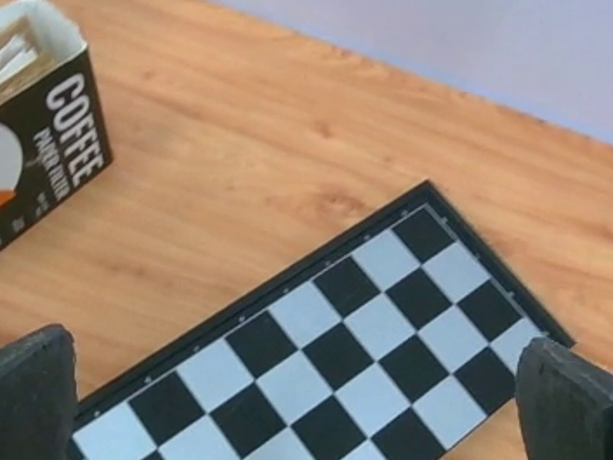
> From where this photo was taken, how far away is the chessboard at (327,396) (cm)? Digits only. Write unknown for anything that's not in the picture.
47
